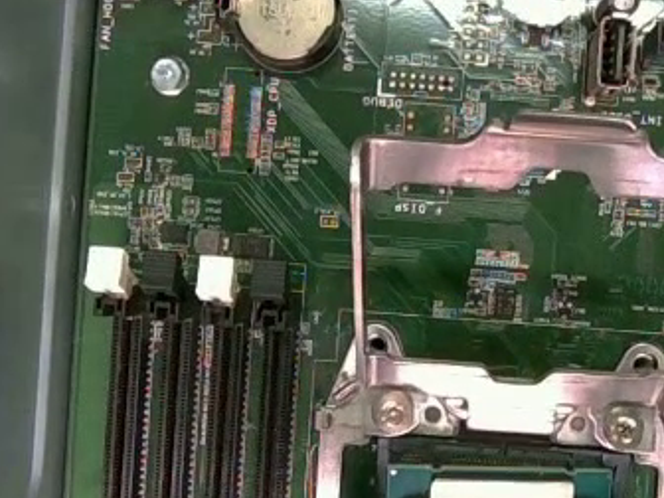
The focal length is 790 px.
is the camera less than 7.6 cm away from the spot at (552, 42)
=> nope
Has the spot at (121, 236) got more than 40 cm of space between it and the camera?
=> nope
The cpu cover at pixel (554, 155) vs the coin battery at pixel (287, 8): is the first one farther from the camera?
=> nope
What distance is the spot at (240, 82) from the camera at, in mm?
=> 166 mm
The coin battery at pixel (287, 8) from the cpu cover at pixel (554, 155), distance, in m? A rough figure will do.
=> 0.07 m
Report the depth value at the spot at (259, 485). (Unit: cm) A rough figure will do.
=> 16 cm
